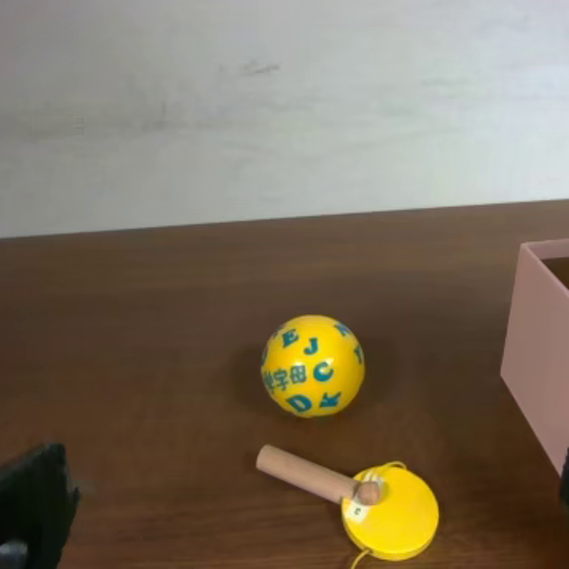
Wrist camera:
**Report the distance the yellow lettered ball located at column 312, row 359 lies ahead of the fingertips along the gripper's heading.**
19.6 cm

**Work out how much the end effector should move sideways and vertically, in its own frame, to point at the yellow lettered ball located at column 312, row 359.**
0.7 cm left, 11.1 cm down

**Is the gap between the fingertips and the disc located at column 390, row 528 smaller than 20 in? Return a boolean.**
True

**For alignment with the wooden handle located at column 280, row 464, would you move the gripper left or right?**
Left

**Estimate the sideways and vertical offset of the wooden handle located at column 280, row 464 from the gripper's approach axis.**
2.3 cm left, 14.4 cm down

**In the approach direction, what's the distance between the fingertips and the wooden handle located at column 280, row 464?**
14.3 cm

